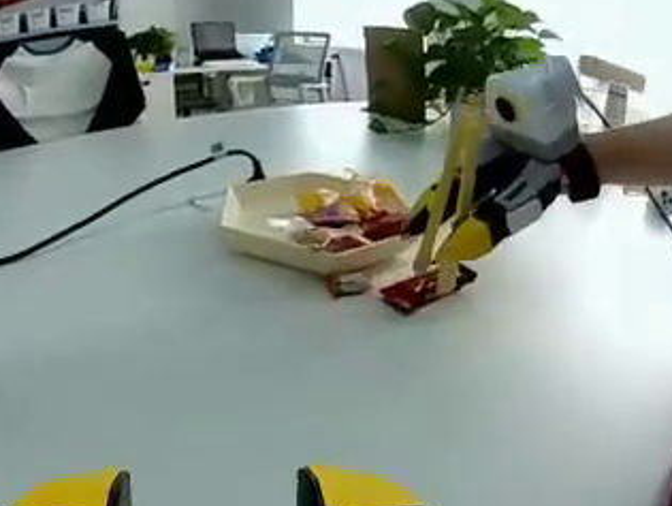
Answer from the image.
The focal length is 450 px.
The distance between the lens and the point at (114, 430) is 0.220 m.
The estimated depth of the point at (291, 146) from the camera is 0.817 m.
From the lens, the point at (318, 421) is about 0.251 m away.
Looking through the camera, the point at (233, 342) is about 0.308 m away.
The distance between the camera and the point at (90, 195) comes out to 0.547 m.
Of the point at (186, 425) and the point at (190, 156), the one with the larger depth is the point at (190, 156).
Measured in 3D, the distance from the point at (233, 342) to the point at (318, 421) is 0.092 m.
